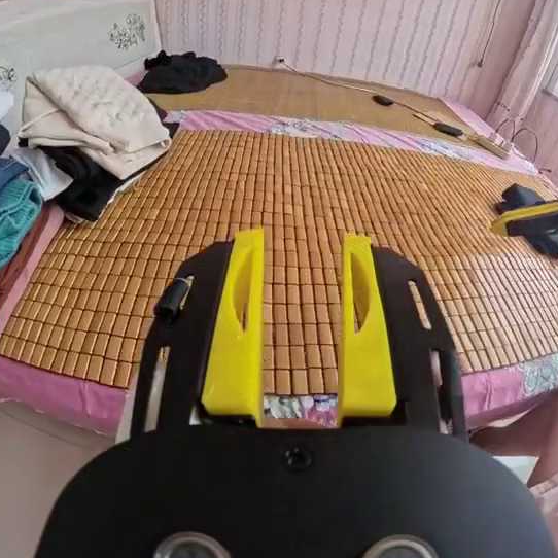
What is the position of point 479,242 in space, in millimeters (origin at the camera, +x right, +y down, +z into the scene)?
(599, -91, 735)

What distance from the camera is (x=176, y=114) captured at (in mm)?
1120

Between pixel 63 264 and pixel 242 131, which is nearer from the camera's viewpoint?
pixel 63 264

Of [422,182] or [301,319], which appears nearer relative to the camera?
[301,319]

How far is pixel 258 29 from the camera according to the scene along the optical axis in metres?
1.600

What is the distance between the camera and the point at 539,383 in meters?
0.483

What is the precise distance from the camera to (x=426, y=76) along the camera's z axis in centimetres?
177.0

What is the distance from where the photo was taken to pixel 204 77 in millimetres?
1428

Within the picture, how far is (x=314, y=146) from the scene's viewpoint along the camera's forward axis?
1.003m

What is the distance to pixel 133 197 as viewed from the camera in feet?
2.402

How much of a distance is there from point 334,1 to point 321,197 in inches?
71.68

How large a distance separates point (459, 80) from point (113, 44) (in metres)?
2.618

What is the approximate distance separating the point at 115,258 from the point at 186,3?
211.2cm

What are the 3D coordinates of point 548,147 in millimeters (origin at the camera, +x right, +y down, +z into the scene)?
(2111, -947, 1476)

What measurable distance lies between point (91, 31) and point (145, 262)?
1405mm

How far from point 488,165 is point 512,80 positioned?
149.2 cm

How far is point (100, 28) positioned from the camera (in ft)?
3.267

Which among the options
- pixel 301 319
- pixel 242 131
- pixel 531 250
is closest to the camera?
pixel 301 319

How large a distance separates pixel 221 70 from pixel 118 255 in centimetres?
160.2

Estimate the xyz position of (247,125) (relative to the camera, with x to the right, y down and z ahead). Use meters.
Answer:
(-0.142, -0.624, 1.080)

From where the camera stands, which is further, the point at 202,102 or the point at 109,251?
the point at 202,102

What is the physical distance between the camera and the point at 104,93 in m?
0.542

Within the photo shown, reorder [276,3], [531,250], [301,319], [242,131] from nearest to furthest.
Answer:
[301,319]
[531,250]
[242,131]
[276,3]
